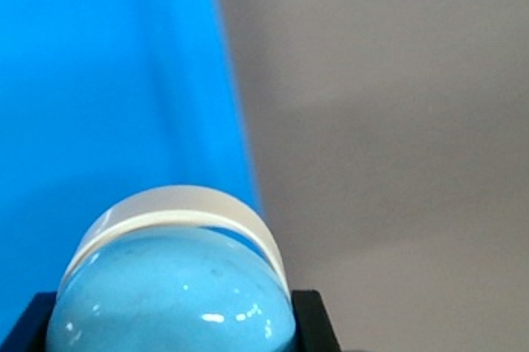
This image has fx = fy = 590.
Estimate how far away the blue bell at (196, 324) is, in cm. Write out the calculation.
Actual size ≈ 5.3 cm
Edge pixels: (49, 324), (294, 324)
Size in the image = 294 - 49 = 245 px
Distance from the camera = focal length × actual size / size in the image = 590 × 5.3 / 245 = 12.8 cm
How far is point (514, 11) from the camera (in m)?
0.232
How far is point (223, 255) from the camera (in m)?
0.125
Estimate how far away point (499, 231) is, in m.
0.253
